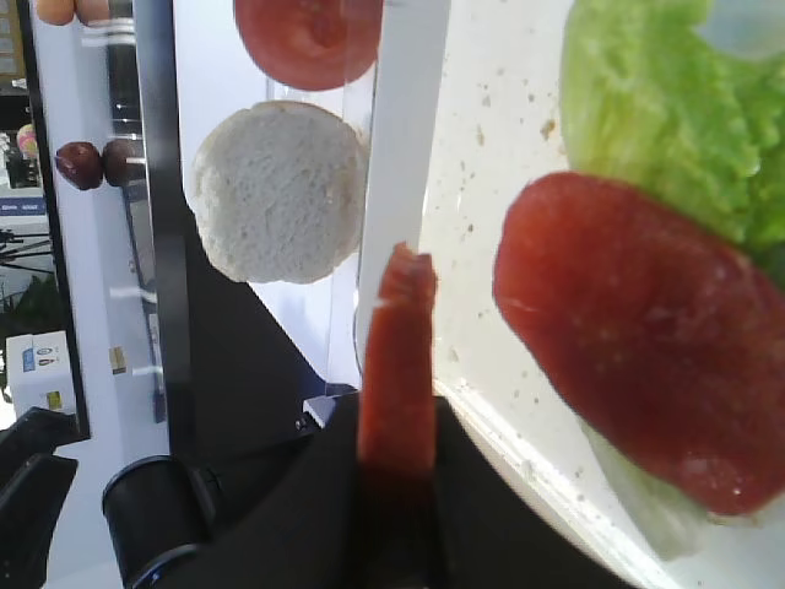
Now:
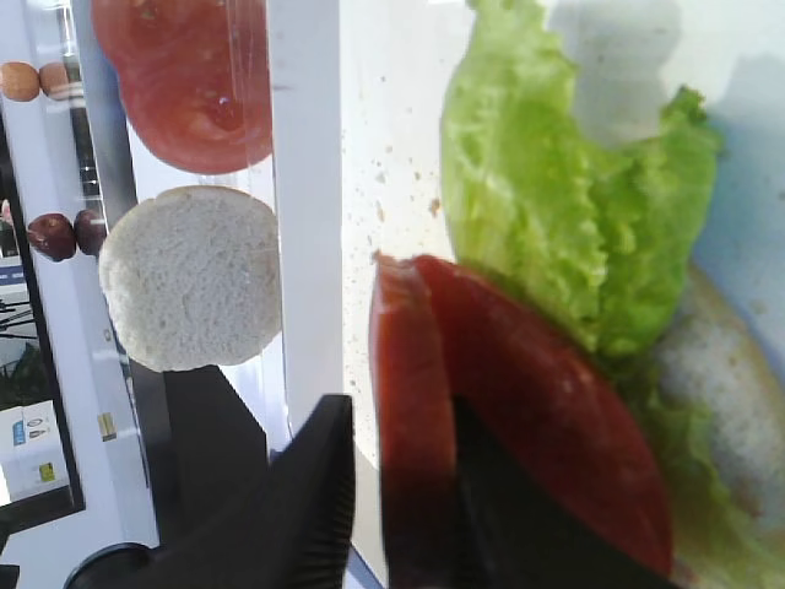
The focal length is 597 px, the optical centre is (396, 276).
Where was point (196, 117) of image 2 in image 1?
[298, 31]
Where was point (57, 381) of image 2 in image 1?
[70, 312]
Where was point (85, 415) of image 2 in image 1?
[96, 348]
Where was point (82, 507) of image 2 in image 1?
[88, 436]
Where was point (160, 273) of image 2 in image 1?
[248, 183]
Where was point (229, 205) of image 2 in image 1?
[318, 124]
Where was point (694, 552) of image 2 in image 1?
out of view
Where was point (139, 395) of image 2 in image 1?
[163, 329]
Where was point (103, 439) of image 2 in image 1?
[113, 372]
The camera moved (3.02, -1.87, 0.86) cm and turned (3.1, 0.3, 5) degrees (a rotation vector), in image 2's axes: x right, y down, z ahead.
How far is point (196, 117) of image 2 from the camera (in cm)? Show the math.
In image 1: (298, 31)
Lens distortion: small
Without the rotation = (298, 31) rotated by (-3.1, -0.3, -5) degrees = (278, 77)
Parallax in x = 278 - 196 = 82 px
Pixels from centre = 278 - 396 = -118 px
Depth = (focal length * move right - pixels from centre * move ahead) / parallax = (597 * 3.02 - (-118) * 0.86) / 82 = (1802.94 - (-101.48)) / 82 = 1904.42 / 82 = 23.2 cm
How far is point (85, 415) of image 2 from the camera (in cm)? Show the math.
In image 1: (96, 348)
Lens distortion: small
Without the rotation = (96, 348) rotated by (-3.1, -0.3, -5) degrees = (98, 408)
Parallax in x = 98 - 85 = 13 px
Pixels from centre = 98 - 396 = -298 px
Depth = (focal length * move right - pixels from centre * move ahead) / parallax = (597 * 3.02 - (-298) * 0.86) / 13 = (1802.94 - (-256.28)) / 13 = 2059.22 / 13 = 158.4 cm
